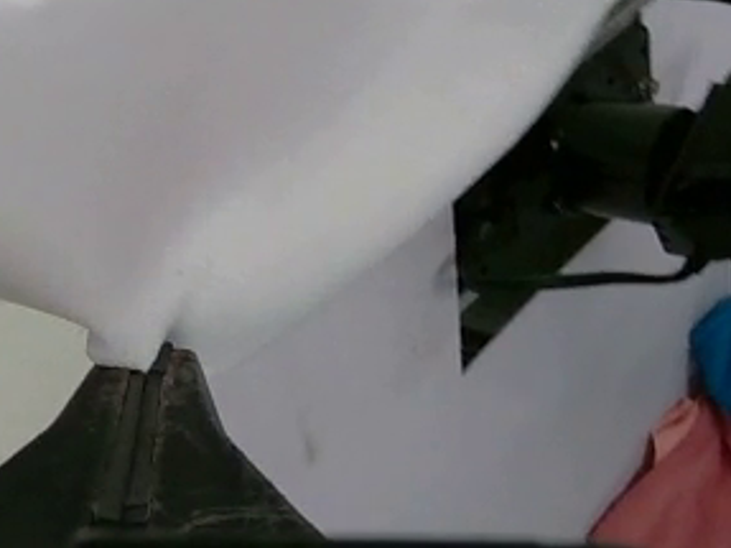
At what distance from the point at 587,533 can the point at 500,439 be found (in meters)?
0.191

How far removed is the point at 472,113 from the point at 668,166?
322 millimetres

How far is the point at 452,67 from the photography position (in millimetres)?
215

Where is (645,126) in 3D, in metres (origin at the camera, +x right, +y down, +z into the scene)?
(0.135, -0.073, 0.522)

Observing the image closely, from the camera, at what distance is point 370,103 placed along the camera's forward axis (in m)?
0.198

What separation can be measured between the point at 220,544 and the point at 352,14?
192mm

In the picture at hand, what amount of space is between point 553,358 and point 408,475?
6.03 inches

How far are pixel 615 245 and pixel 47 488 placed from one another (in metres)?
0.615

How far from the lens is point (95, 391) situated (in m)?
0.119

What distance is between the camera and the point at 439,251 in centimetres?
50.7

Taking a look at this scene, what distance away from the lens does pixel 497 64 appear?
22.3 centimetres

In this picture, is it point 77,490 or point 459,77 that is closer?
point 77,490

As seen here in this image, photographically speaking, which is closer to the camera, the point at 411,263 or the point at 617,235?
the point at 411,263

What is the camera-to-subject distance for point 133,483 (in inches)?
3.58

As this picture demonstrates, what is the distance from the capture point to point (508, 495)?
64.2cm

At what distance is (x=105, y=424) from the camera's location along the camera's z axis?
10.6 centimetres

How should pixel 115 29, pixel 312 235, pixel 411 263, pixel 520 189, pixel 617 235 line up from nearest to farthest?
1. pixel 312 235
2. pixel 115 29
3. pixel 411 263
4. pixel 520 189
5. pixel 617 235

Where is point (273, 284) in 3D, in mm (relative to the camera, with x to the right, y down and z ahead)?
(-15, 2, 158)

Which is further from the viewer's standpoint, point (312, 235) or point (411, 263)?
point (411, 263)

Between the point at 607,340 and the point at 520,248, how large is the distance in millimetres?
165

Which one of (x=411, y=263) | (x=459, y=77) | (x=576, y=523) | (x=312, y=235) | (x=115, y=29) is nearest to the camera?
(x=312, y=235)

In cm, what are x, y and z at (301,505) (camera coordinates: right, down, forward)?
(-3.0, 10.7, 46.5)

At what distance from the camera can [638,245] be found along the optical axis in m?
0.701
